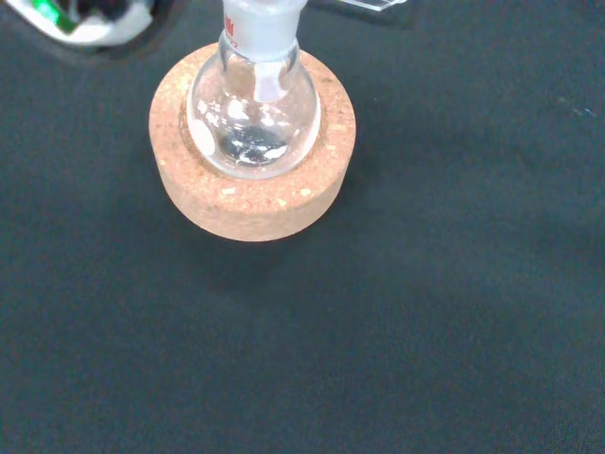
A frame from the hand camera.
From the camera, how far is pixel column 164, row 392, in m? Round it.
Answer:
The range from the camera to pixel column 164, row 392 is 0.20 m.
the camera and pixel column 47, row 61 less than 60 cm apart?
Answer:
yes
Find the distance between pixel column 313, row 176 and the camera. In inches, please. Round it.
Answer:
The distance between the lens and pixel column 313, row 176 is 8 in.
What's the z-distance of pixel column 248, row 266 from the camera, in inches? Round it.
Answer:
Measured from the camera, pixel column 248, row 266 is 9 in away.
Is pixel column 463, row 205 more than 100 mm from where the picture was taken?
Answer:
yes
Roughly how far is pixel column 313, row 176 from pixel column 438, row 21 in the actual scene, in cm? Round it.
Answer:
The estimated distance from pixel column 438, row 21 to pixel column 313, row 176 is 13 cm.
